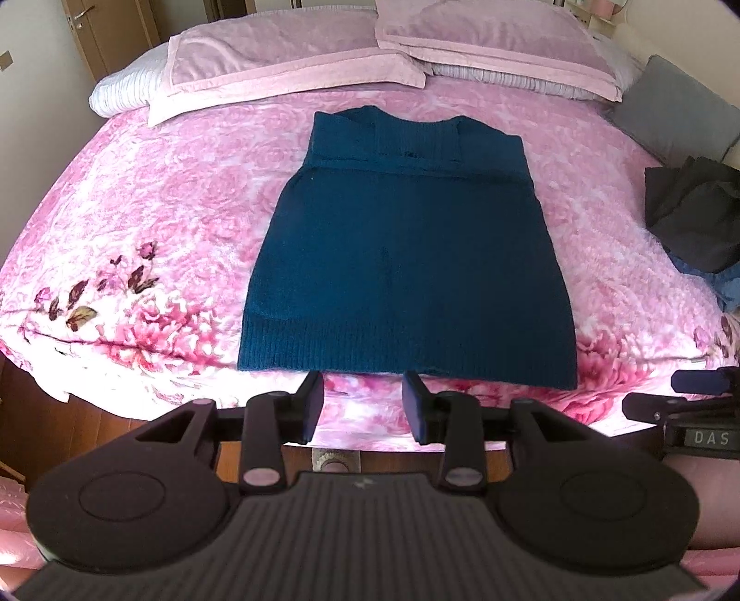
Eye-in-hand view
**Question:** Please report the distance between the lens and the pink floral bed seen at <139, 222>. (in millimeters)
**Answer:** 556 mm.

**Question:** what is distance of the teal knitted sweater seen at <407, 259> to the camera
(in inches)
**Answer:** 18.6 in.

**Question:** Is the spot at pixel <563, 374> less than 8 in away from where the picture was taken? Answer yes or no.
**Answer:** No.

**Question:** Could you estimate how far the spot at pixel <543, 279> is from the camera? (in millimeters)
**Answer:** 449 mm.

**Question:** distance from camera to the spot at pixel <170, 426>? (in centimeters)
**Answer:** 7.7 cm.

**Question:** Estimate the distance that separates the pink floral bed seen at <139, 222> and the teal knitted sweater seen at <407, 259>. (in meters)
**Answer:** 0.506 m.

